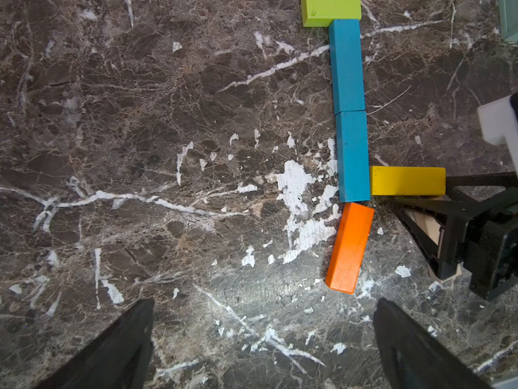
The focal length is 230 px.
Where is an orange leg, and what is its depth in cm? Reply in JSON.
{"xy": [350, 248], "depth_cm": 25.0}
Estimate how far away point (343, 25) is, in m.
0.242
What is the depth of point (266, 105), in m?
0.247
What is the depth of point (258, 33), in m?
0.244
